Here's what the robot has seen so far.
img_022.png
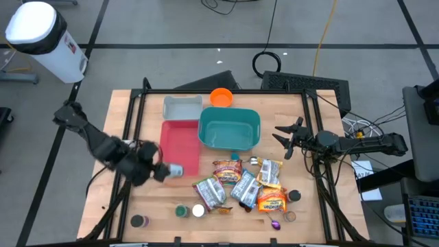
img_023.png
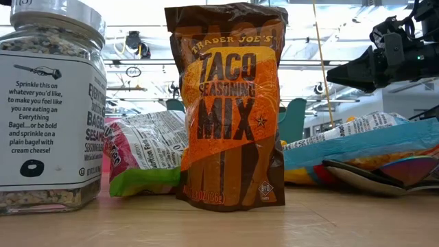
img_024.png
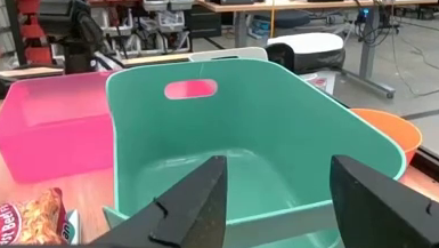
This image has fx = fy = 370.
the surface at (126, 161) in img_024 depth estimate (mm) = 378
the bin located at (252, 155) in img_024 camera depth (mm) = 446
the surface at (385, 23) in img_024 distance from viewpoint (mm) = 3045
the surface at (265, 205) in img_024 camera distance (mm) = 366
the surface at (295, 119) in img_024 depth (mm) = 367
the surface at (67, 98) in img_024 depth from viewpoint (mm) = 569
